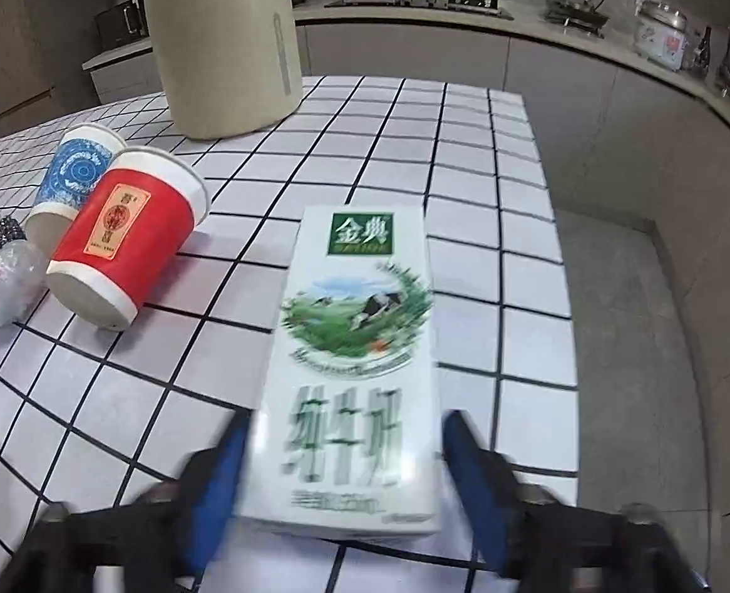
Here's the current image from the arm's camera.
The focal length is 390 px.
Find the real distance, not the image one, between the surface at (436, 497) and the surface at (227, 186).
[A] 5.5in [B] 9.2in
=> B
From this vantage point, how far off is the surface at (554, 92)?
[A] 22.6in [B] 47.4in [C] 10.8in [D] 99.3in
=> B
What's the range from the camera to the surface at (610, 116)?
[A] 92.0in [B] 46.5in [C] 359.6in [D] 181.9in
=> B
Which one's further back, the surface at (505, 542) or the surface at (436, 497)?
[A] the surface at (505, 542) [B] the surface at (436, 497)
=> B
